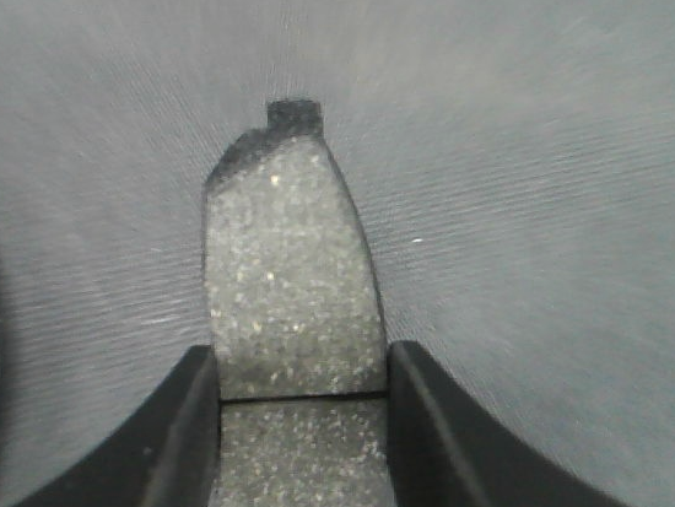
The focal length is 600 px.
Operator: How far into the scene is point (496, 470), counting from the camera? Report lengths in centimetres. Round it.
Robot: 8
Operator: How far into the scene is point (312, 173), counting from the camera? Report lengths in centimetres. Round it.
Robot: 12
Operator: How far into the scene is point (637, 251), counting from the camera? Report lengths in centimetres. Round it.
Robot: 24
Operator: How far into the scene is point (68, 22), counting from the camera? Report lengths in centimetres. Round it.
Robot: 20
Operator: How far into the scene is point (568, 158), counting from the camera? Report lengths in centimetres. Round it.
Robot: 23
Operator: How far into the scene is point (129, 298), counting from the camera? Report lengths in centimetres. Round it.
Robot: 20
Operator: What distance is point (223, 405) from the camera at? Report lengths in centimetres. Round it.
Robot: 12
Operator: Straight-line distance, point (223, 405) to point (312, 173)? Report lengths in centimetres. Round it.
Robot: 5
